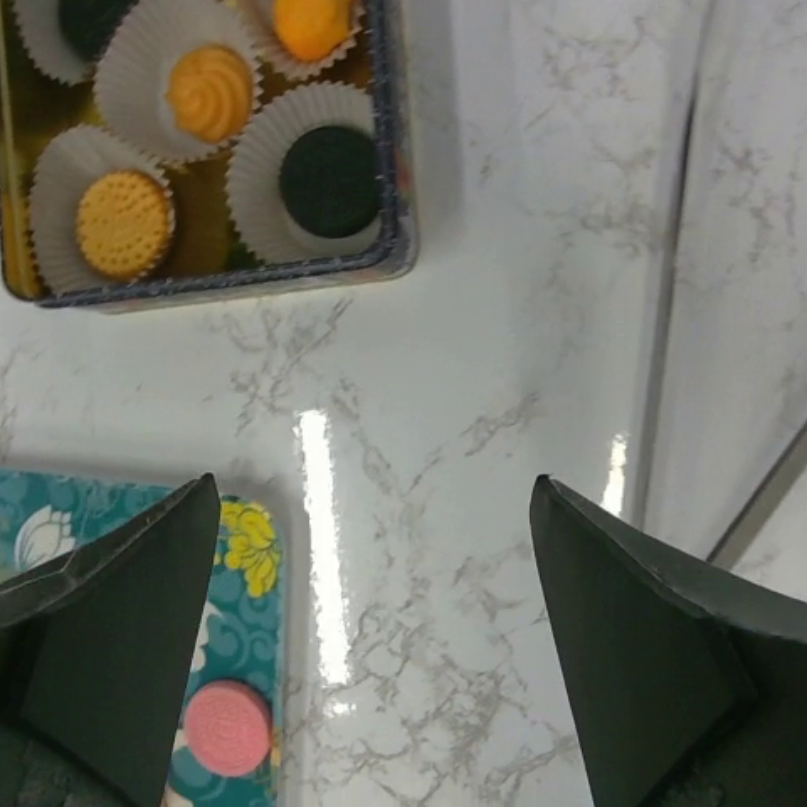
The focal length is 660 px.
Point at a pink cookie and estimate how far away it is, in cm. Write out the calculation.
Pixel: (227, 718)
Edges: (226, 681), (226, 775)
Span in the image = 775 − 681 = 94 px
Real span ≈ 4.6 cm
Depth = focal length × real span / span in the image = 660 × 4.6 / 94 = 32.3 cm
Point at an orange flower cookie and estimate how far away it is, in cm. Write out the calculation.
Pixel: (209, 84)
Edges: (209, 47), (209, 142)
Span in the image = 142 − 47 = 95 px
Real span ≈ 3.9 cm
Depth = focal length × real span / span in the image = 660 × 3.9 / 95 = 27.1 cm
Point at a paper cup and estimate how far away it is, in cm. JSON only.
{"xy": [160, 32], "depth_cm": 28.5}
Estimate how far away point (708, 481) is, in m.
0.26
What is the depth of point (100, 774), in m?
0.09
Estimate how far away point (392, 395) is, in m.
0.29
